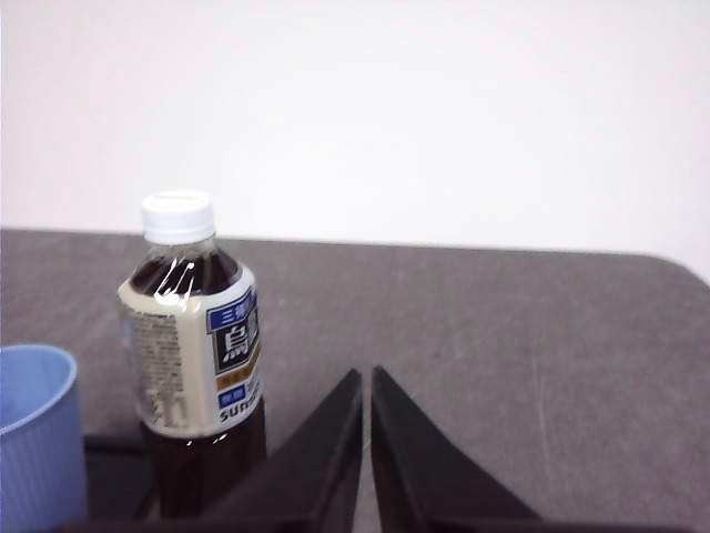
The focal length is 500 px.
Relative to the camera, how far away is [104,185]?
707 millimetres

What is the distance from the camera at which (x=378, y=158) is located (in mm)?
687

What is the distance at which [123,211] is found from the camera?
72.1 centimetres

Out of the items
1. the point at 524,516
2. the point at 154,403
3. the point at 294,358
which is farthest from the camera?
the point at 294,358

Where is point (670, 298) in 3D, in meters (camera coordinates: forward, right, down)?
(0.610, 0.372, 0.040)

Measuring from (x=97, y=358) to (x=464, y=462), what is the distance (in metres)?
0.466

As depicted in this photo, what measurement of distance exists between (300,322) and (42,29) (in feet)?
1.639

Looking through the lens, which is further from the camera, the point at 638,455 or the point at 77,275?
the point at 77,275

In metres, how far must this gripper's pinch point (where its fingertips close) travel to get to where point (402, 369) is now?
0.344

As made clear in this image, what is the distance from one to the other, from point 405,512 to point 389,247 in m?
0.654

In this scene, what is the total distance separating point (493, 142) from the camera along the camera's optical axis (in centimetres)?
67.5

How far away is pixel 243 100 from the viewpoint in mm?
659

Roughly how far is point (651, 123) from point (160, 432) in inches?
27.10

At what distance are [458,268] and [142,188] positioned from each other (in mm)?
455

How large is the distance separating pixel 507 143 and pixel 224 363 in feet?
1.815

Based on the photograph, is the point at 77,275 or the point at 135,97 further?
the point at 135,97

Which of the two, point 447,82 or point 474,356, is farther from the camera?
point 447,82

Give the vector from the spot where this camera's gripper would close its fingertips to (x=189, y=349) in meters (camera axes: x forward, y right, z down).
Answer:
(0.099, -0.078, 0.008)

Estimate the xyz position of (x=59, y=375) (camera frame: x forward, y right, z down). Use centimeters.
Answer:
(28.6, -17.3, 6.3)

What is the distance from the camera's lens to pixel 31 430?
235 mm

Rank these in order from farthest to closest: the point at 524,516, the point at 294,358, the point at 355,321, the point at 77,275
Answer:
the point at 77,275 → the point at 355,321 → the point at 294,358 → the point at 524,516

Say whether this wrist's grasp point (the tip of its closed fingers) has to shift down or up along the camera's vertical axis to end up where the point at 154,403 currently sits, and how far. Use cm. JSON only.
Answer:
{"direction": "down", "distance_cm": 3.5}

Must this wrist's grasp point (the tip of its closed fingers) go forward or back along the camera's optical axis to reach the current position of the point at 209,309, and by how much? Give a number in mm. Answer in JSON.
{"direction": "forward", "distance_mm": 97}

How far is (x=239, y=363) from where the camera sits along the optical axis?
239 mm

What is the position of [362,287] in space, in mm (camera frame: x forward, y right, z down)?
(607, -2, 27)

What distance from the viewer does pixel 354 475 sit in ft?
0.339

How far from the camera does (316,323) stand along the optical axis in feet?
1.727
